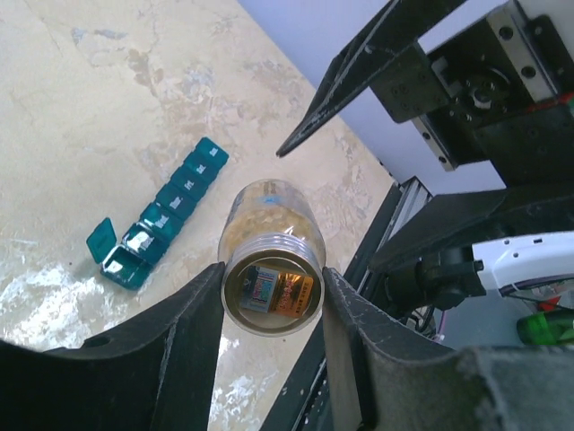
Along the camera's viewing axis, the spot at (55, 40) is 0.391 m out.
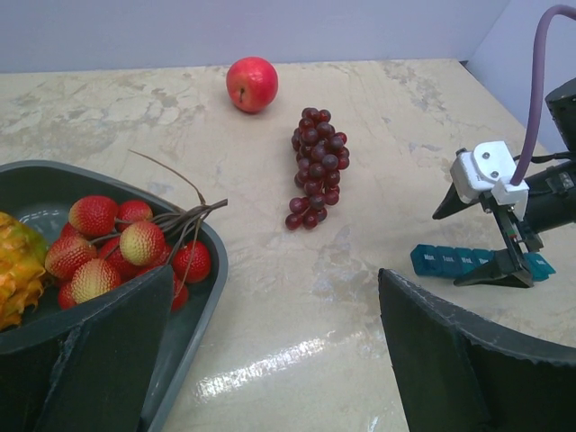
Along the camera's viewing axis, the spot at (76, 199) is 0.373 m out.
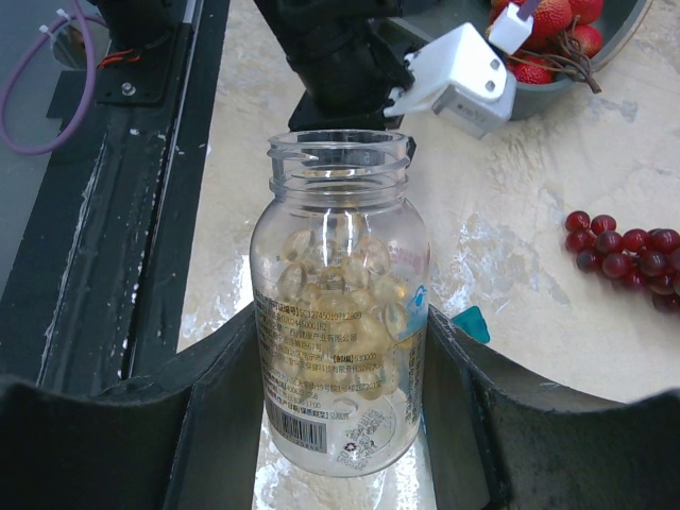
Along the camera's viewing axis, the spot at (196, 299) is 0.362 m out.
